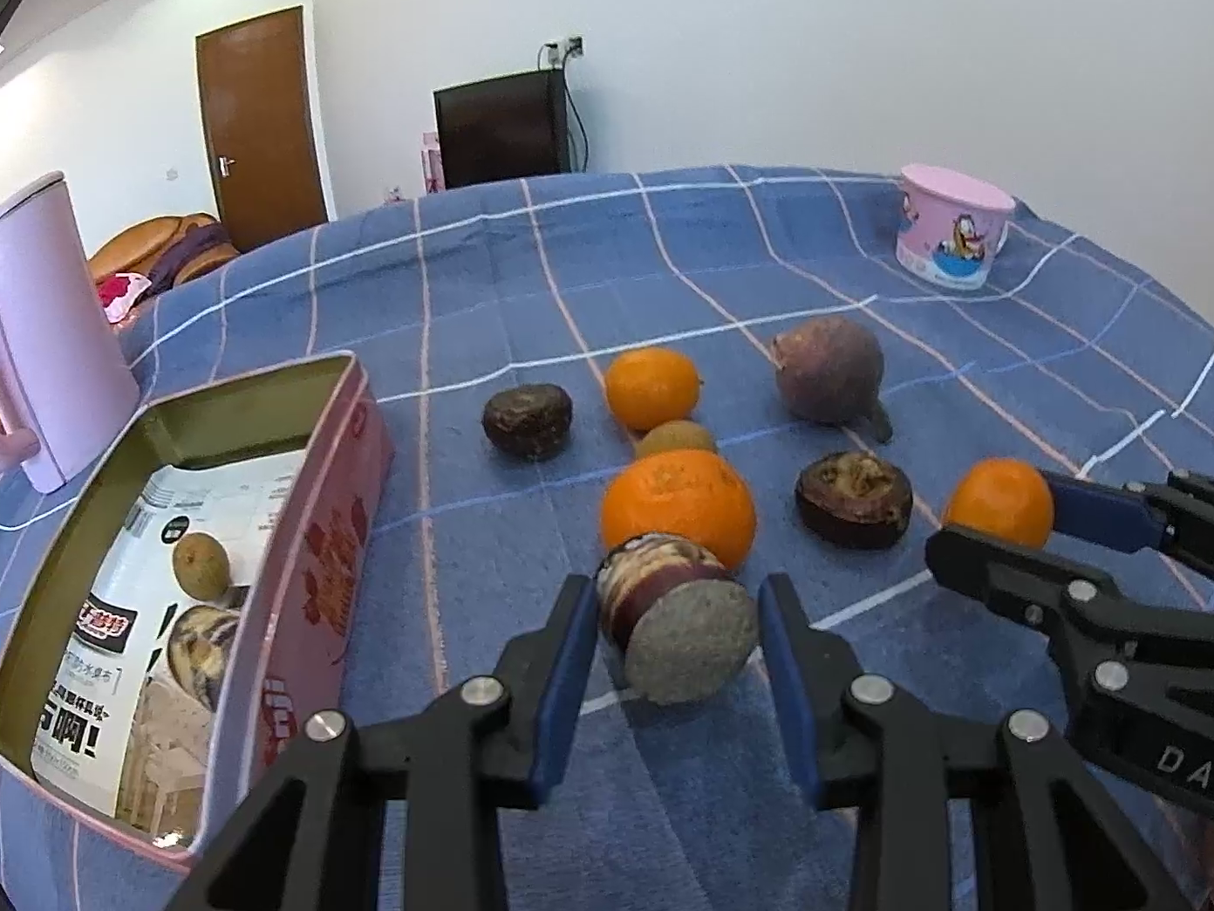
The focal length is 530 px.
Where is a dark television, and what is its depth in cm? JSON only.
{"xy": [500, 127], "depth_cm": 146.9}
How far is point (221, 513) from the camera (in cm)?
17.7
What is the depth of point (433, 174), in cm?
189.8
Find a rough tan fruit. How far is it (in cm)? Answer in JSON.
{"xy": [679, 434], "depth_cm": 18.9}
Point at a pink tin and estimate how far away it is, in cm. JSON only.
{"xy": [951, 242], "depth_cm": 35.8}
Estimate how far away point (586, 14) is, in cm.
120.3
